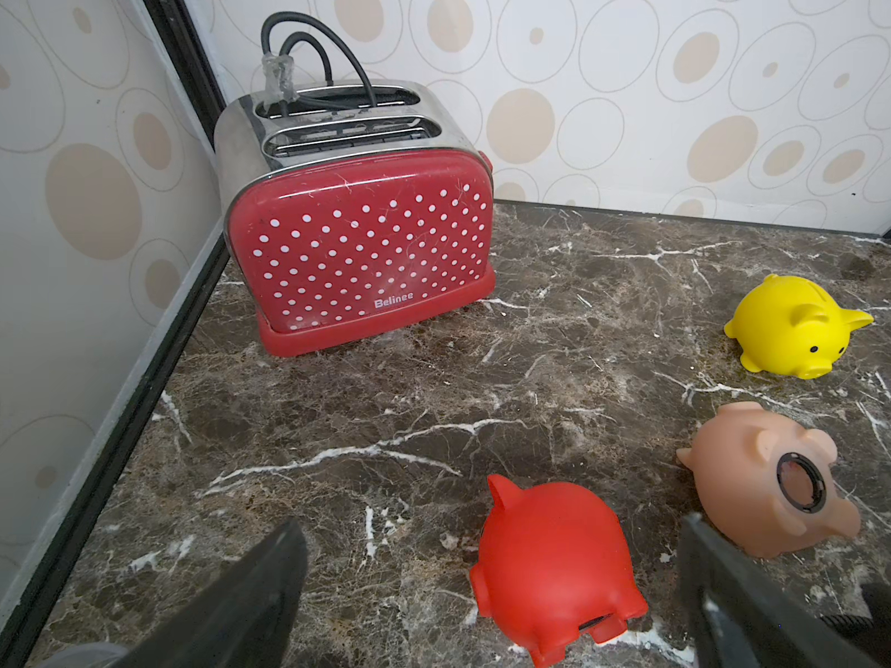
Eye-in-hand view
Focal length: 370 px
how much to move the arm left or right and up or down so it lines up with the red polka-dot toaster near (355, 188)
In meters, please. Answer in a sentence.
The planar move that aligns the end effector with the red polka-dot toaster near (355, 188) is 0.109 m left and 0.049 m up.
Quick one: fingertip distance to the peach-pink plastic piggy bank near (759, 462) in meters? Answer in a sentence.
Measured at the fingertips, my distance to the peach-pink plastic piggy bank near (759, 462) is 0.306 m.
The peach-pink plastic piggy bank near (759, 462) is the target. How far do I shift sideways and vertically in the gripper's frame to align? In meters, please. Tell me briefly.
You'd move 0.220 m right and 0.136 m down.
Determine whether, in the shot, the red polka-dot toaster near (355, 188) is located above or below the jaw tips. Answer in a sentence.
The red polka-dot toaster near (355, 188) appears above the jaw tips in the shot.
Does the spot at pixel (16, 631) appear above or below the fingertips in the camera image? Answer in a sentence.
The spot at pixel (16, 631) appears below the fingertips in the camera image.
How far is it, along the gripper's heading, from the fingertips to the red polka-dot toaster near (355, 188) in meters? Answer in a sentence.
The axial distance from the jaws to the red polka-dot toaster near (355, 188) is 0.262 m.
